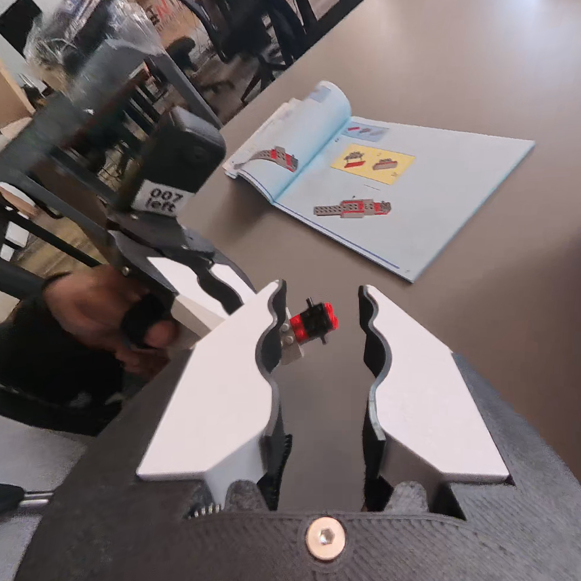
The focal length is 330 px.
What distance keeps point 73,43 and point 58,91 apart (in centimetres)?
24.8

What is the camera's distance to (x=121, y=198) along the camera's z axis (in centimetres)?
26.8

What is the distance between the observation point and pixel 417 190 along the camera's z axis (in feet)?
0.814

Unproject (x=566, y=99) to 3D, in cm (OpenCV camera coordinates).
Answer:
(19.1, -13.0, 21.4)

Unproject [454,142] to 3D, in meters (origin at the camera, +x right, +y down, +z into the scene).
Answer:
(0.131, -0.116, 0.252)

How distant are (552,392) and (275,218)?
0.896 ft

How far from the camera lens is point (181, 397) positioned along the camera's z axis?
0.080 m

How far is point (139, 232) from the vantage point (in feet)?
0.801

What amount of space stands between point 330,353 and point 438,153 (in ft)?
0.593

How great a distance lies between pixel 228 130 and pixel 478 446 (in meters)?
0.578

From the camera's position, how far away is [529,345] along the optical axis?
0.149 m

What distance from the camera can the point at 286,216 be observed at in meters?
0.332

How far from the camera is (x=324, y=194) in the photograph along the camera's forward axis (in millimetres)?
313

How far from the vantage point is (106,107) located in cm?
212.2

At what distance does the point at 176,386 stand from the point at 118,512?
3.0 cm

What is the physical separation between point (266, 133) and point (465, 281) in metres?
0.363

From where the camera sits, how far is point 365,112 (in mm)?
349

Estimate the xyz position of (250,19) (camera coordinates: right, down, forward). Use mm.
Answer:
(-255, -1921, 2536)
